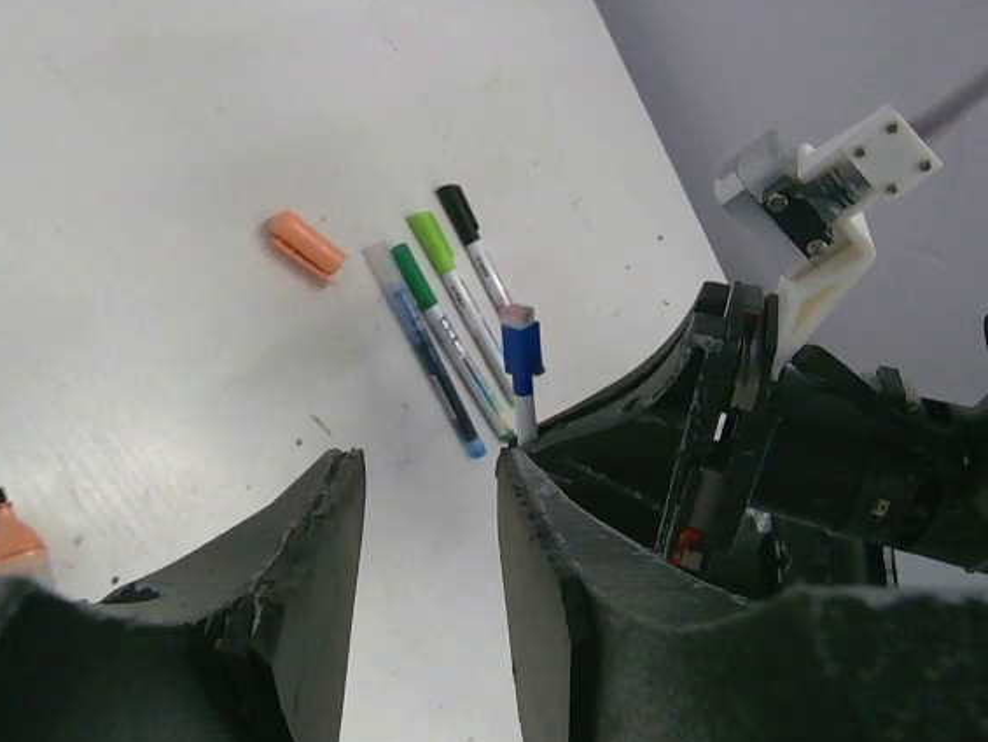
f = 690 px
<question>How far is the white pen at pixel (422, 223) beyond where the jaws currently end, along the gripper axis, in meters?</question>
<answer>0.264 m</answer>
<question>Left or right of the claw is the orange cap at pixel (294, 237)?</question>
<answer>left</answer>
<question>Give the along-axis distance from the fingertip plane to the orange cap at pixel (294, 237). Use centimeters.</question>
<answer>19.8 cm</answer>
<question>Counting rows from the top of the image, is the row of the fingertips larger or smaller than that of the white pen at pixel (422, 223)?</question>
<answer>larger</answer>
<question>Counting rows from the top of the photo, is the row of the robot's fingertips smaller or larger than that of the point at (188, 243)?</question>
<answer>larger</answer>
